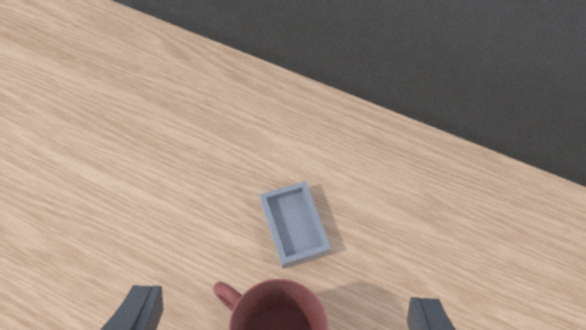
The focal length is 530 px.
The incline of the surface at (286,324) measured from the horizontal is 0°.
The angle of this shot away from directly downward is 27°.
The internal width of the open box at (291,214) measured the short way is 3.7 cm.
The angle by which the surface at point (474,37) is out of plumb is 0°.
